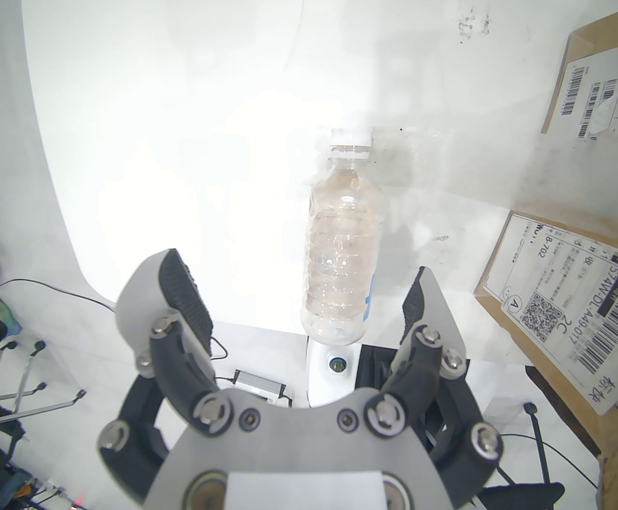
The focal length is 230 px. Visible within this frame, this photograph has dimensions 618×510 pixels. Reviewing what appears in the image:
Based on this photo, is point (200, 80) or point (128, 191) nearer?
point (200, 80)

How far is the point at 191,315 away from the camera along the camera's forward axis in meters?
0.10

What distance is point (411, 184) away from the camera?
20.3cm

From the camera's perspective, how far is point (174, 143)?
0.21m

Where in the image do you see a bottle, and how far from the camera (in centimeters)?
(344, 242), 17.7 centimeters

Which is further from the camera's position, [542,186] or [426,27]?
[542,186]

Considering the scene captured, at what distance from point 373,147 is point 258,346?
43.84 inches

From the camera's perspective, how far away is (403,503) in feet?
0.15

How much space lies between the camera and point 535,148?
6.94 inches

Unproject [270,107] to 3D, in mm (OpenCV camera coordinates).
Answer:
(-25, -127, 192)

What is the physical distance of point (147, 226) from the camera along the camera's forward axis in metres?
0.26

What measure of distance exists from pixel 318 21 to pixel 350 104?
0.207ft

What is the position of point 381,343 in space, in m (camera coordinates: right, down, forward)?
(0.101, 0.106, 0.284)

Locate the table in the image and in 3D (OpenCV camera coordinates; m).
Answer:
(170,145), at (-0.125, -0.107, 0.216)

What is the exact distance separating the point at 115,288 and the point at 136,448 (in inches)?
12.44

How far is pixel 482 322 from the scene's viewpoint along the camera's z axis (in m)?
0.25

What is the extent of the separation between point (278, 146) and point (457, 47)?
0.512 feet

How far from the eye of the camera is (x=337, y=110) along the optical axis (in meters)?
0.19

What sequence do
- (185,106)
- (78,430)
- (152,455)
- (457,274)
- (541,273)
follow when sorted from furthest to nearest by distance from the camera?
(78,430)
(457,274)
(185,106)
(541,273)
(152,455)
